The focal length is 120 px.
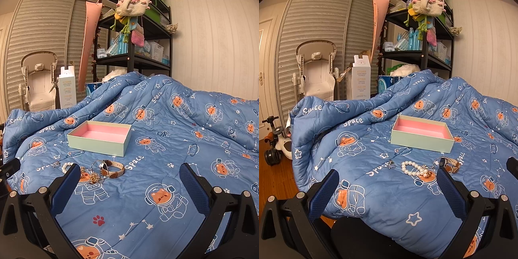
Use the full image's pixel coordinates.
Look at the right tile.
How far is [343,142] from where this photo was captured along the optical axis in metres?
0.346

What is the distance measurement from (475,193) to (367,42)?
2005mm

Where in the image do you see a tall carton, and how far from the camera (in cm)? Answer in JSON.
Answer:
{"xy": [361, 80], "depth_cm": 67.6}

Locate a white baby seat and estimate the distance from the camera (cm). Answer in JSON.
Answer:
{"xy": [316, 69], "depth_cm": 109.9}

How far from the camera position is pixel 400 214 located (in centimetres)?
17.0

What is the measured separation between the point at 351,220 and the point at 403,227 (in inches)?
4.69

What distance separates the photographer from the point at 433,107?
540mm

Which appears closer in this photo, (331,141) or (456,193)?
(456,193)

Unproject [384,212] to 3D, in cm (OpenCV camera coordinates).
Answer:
(-0.7, 14.2, 17.5)

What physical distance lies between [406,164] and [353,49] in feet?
5.599

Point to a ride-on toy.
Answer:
(277,145)

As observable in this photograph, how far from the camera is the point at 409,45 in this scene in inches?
33.42

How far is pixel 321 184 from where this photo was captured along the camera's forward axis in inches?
3.05

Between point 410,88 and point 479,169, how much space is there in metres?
0.464

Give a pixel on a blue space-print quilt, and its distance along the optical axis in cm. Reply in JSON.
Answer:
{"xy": [388, 191], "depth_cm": 21.3}

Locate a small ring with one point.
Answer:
[391, 164]

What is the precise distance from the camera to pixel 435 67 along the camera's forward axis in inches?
48.79

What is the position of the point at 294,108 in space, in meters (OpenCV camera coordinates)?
(-0.356, -0.082, 0.356)

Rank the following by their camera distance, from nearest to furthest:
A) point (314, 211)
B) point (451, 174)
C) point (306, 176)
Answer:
point (314, 211) < point (451, 174) < point (306, 176)

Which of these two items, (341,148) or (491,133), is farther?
(491,133)

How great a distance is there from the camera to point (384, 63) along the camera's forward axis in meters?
1.921

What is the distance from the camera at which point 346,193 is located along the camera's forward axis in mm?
216

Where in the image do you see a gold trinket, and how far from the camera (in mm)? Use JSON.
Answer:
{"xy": [425, 172], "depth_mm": 262}
